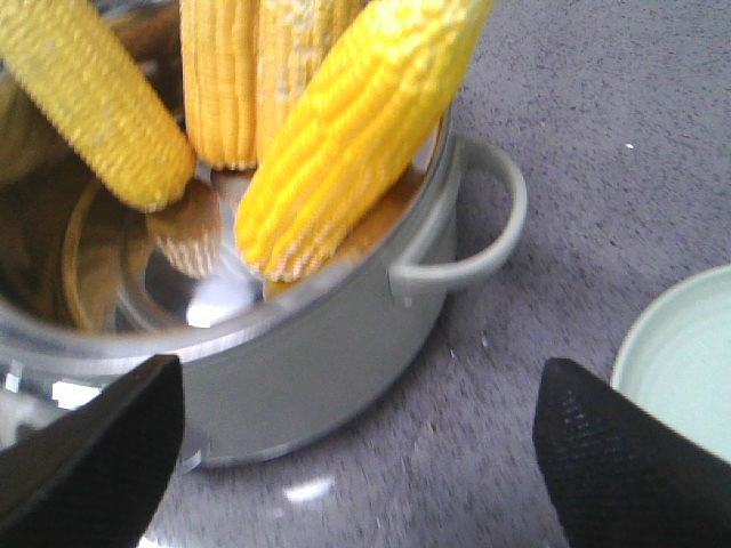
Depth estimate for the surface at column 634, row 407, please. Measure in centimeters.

9.8 centimeters

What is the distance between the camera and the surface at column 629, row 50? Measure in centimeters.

43.8 centimeters

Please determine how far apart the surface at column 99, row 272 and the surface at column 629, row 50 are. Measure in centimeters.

40.5 centimeters

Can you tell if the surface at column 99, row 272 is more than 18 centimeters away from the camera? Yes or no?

yes

